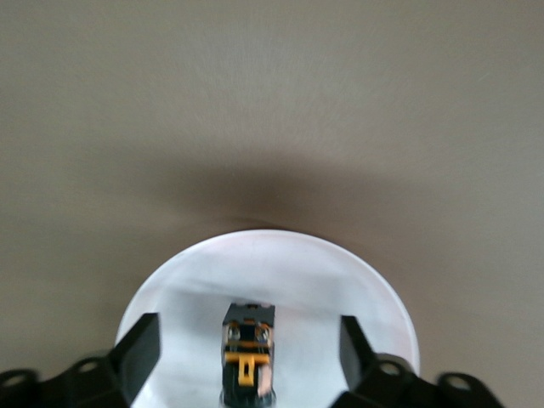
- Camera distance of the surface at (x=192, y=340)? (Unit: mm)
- Estimated at 215mm.
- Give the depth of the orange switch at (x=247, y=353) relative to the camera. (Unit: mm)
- Close to 176mm.
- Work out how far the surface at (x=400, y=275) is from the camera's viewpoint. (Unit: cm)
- Depth: 20.9cm.
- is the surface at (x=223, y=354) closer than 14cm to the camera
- Nope.
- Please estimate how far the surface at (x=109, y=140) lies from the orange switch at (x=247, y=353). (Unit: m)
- Around 0.145m.
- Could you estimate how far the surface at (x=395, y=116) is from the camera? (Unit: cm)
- Roughly 18.9cm from the viewpoint.
